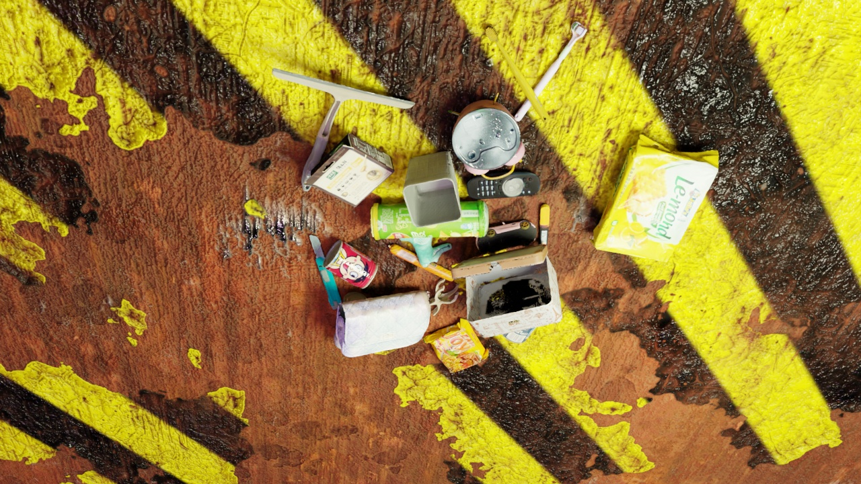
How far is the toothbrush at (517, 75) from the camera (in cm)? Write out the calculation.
Opposite edges: (486, 26), (547, 120)
Actual size across the view ≈ 18.5 cm
Size in the image = √((547 − 486)² + (120 − 26)²) = 112 px
Focal length ≈ 620 px
Depth = focal length × actual size / size in the image = 620 × 18.5 / 112 = 102.4 cm
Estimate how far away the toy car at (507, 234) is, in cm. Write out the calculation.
Opposite edges: (476, 242), (537, 229)
Actual size across the view ≈ 12.4 cm
Size in the image = √((537 − 476)² + (242 − 229)²) = 62 px
Depth = focal length × actual size / size in the image = 620 × 12.4 / 62 = 124.0 cm
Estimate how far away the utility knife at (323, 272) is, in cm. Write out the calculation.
Opposite edges: (312, 235), (337, 308)
Actual size across the view ≈ 16.4 cm
Size in the image = √((337 − 312)² + (308 − 235)²) = 77 px
Depth = focal length × actual size / size in the image = 620 × 16.4 / 77 = 132.1 cm
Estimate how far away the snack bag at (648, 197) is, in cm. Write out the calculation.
Opposite edges: (595, 247), (717, 151)
Actual size across the view ≈ 28.8 cm
Size in the image = √((717 − 595)² + (247 − 151)²) = 155 px
Depth = focal length × actual size / size in the image = 620 × 28.8 / 155 = 115.2 cm
